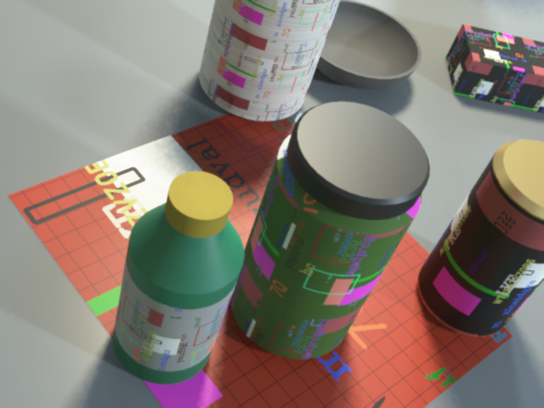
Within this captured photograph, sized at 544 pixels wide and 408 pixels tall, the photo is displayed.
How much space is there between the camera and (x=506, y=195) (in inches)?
16.42

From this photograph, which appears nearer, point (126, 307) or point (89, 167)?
point (126, 307)

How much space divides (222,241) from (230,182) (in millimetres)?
180

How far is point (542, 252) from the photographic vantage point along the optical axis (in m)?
0.428

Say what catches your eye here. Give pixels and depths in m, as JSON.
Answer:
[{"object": "bowl", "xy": [368, 48], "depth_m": 0.681}, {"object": "bottle", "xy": [178, 280], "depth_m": 0.355}]

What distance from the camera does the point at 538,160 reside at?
0.436 m

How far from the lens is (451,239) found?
1.534 feet

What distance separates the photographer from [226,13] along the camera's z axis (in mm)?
528

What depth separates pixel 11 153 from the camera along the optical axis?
0.505 m

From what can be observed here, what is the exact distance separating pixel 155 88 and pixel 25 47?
0.339ft

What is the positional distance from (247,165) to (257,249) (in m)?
0.152

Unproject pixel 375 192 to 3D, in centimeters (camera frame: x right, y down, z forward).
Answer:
(4.8, -0.5, 35.3)

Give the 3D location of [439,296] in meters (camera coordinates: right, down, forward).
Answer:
(0.107, 0.059, 0.484)

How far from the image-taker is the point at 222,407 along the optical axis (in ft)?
1.379

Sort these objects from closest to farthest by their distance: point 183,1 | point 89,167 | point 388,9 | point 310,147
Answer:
1. point 310,147
2. point 89,167
3. point 183,1
4. point 388,9

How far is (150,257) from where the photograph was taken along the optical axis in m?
0.357

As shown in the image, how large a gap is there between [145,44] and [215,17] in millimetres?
94

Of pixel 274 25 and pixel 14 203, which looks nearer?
pixel 14 203
